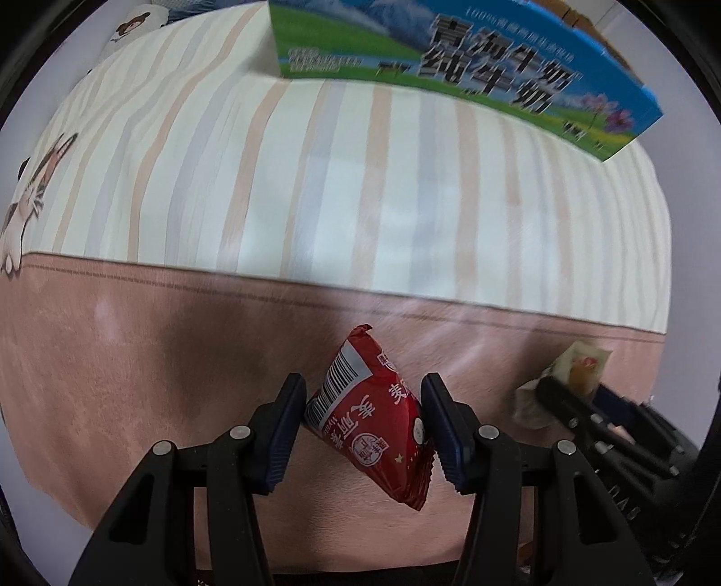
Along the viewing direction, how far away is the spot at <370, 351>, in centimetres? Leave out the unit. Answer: 10.1
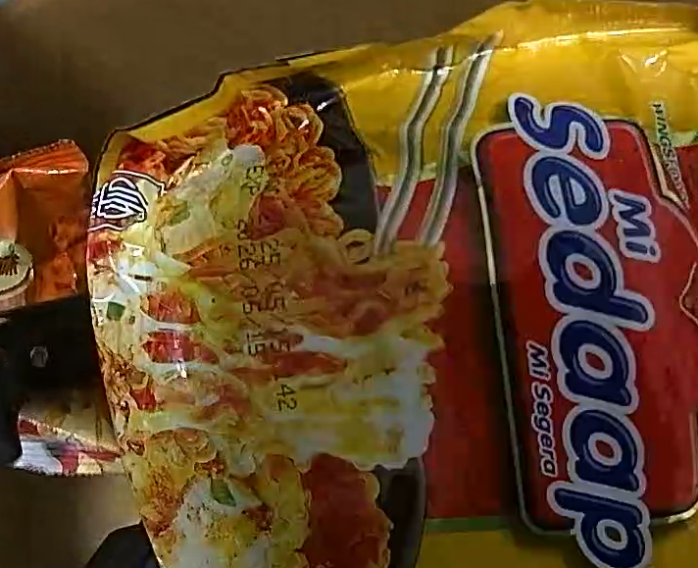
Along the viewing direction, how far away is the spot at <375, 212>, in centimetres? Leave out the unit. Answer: 8.1
